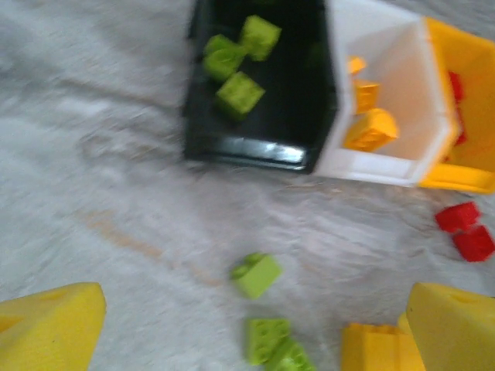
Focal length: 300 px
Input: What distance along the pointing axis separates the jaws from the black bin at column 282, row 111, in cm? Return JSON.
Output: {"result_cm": 25.4}
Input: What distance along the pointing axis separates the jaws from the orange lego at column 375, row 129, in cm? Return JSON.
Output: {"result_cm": 22.6}
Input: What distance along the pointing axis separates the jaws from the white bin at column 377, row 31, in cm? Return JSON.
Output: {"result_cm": 30.7}
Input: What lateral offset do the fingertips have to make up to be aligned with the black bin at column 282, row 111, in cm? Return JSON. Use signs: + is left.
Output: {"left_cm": -2.9}
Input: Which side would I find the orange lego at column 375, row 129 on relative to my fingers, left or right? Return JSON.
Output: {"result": "right"}
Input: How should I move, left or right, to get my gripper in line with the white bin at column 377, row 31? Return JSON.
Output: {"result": "right"}
